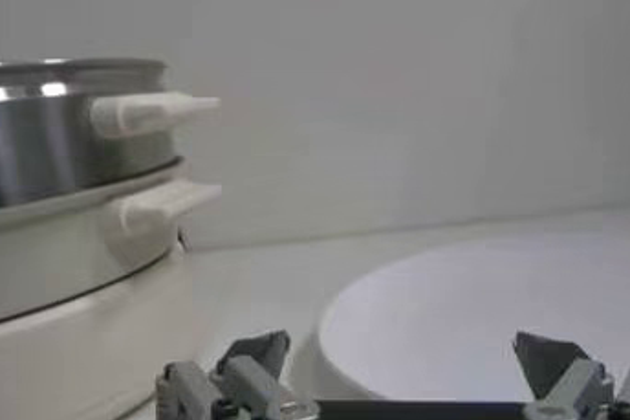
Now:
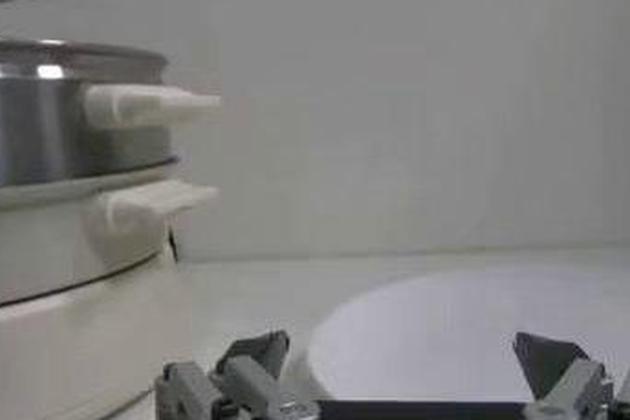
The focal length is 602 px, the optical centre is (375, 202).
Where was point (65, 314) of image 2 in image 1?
[90, 316]
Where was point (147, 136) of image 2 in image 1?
[152, 141]
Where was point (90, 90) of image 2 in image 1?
[95, 104]
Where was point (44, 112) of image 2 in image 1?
[52, 129]
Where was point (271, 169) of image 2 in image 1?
[270, 157]
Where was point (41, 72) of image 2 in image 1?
[45, 91]
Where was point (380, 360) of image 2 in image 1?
[388, 335]
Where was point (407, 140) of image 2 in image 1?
[400, 118]
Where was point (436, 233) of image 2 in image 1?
[435, 207]
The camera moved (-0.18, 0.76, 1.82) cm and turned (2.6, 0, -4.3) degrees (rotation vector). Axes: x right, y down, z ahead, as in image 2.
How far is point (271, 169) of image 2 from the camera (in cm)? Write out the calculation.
In image 1: (270, 157)
Lens distortion: small
Without the rotation = (270, 157) rotated by (-2.6, 0, 4.3) degrees = (273, 177)
Disparity in y = 177 - 169 = 8 px, too small to triangulate
Depth by eye: about 73.9 cm
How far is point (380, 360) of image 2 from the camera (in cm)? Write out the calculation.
In image 1: (388, 335)
Lens distortion: small
Without the rotation = (388, 335) rotated by (-2.6, 0, 4.3) degrees = (377, 365)
Disparity in y = 365 - 360 = 5 px, too small to triangulate
Depth by eye: about 40.9 cm
